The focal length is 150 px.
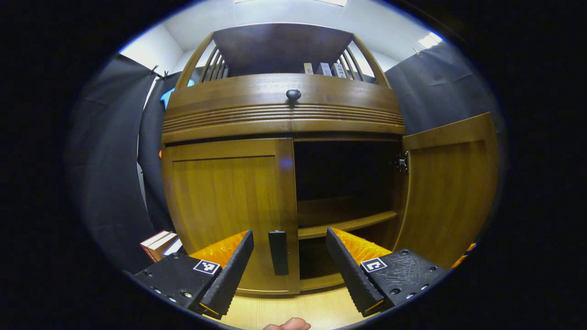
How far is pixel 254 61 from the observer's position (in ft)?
1.745

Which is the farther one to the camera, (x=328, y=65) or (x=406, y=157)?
(x=328, y=65)

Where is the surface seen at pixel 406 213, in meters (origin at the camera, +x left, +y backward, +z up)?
(-0.292, -0.271, -0.138)

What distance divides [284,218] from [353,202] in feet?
0.895

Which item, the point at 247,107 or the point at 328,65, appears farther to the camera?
the point at 328,65

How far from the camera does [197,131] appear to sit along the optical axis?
8.61 inches

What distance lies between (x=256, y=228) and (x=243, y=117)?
9.22 inches

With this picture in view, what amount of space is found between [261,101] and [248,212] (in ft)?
0.759

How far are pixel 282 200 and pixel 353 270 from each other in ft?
0.661

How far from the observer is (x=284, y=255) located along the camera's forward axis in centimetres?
25.1

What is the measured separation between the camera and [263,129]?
0.786ft

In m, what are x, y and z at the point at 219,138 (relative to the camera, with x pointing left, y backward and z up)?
(0.129, -0.233, 0.056)

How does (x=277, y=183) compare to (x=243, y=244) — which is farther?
(x=277, y=183)

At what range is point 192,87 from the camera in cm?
21.7

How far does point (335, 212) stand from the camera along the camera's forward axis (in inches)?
14.46

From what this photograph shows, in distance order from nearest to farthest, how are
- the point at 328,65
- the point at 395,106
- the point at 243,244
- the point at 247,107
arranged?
the point at 243,244
the point at 247,107
the point at 395,106
the point at 328,65

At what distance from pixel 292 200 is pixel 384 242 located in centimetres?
33.9

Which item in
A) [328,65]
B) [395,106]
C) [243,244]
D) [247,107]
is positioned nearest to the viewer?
[243,244]

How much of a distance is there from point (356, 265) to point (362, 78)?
0.588 meters

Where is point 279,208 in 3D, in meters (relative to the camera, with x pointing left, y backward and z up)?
(0.024, -0.259, -0.089)

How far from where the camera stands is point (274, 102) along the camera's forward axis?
0.244 metres

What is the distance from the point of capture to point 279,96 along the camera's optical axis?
0.245 m

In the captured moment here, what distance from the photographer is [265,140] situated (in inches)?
9.60
